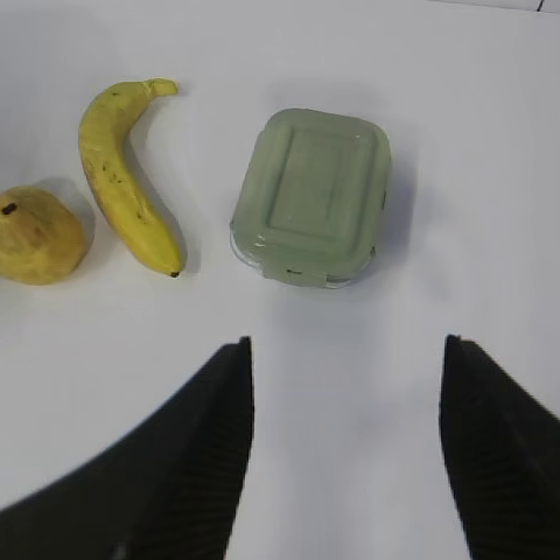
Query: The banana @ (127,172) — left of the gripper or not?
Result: Yes
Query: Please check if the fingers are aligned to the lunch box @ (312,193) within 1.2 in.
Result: No
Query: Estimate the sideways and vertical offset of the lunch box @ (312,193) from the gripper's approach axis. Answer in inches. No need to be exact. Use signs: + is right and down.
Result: [-1, 2]
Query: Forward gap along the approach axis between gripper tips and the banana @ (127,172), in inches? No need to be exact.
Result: 13
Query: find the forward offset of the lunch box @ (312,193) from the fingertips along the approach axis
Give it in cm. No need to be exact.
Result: 30
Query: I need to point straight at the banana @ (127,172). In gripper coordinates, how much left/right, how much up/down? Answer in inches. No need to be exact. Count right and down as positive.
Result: [-6, 2]
